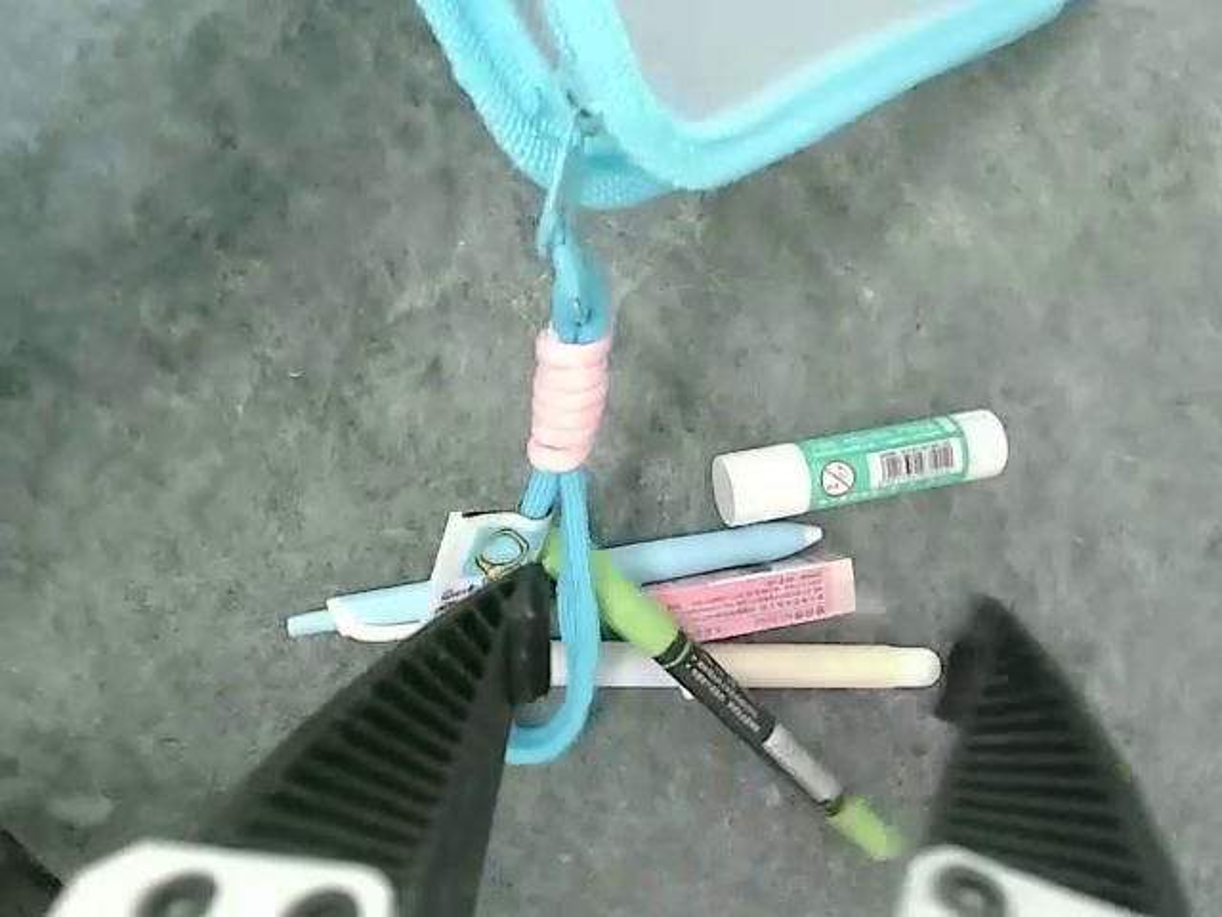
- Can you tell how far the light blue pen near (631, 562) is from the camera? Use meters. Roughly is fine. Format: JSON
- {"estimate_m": 0.23}
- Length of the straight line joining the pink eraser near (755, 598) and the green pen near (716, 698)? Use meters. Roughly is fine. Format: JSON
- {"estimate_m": 0.03}
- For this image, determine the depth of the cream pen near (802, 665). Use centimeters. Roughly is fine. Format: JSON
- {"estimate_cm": 24}
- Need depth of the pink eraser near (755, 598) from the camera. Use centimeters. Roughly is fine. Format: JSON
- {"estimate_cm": 23}
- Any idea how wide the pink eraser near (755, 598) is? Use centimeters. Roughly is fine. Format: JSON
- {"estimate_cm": 2}
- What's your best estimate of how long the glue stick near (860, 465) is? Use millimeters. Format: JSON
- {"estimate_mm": 87}
